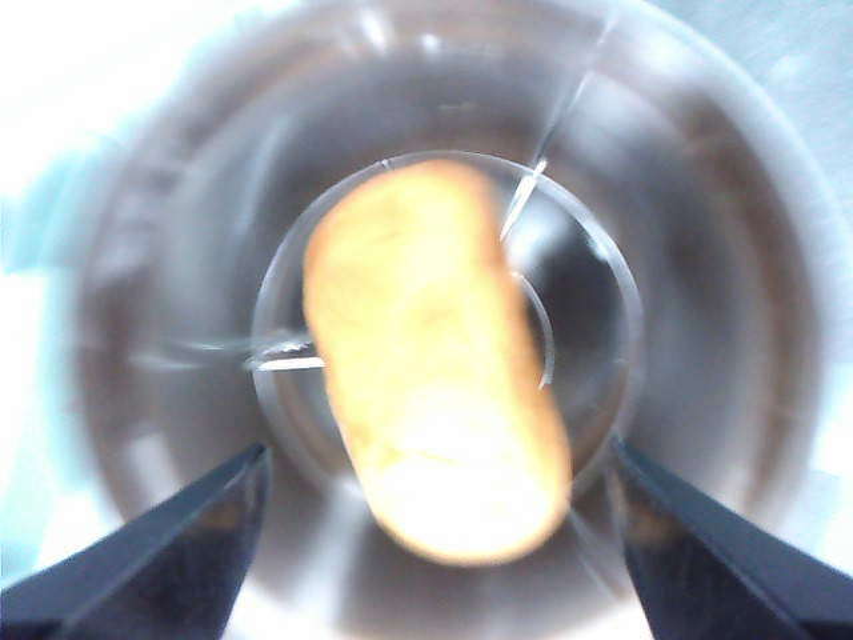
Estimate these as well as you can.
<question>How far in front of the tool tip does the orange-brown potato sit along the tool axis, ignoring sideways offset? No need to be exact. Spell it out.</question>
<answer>one centimetre</answer>
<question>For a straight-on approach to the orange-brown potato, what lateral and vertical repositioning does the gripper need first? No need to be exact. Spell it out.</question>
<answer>zero centimetres to the left; two centimetres up</answer>
